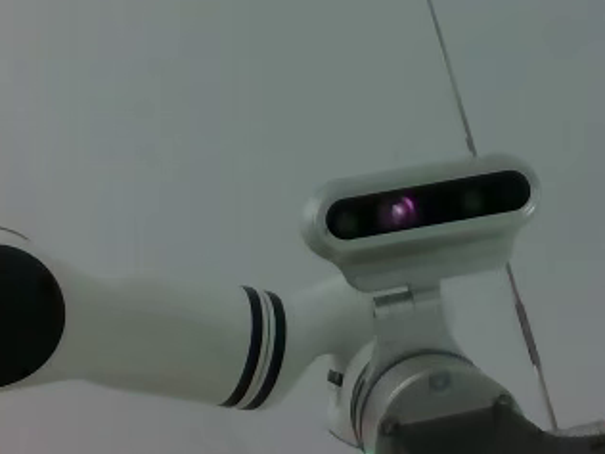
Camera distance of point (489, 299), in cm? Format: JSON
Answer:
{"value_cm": 79.3}
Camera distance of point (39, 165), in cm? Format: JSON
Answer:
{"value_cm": 78.7}
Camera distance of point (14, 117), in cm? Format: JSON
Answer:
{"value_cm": 78.5}
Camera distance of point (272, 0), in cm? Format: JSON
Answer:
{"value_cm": 77.6}
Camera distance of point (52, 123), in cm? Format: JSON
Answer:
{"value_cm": 78.5}
